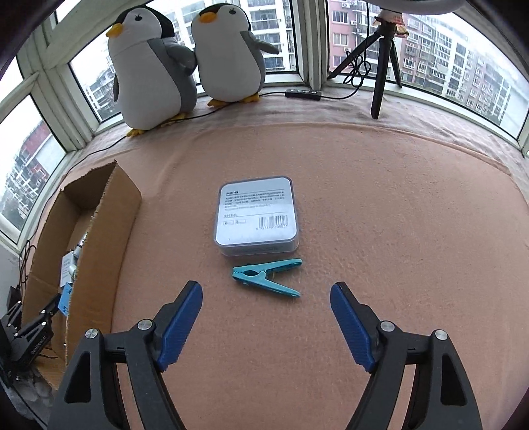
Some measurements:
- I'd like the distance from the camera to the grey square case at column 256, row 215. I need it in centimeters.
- 16.8cm
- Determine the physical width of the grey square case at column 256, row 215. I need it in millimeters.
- 69mm
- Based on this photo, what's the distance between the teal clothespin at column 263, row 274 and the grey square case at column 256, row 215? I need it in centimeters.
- 4.9cm
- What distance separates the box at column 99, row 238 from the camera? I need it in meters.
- 0.148m
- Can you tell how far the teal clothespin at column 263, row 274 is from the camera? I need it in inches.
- 6.1in
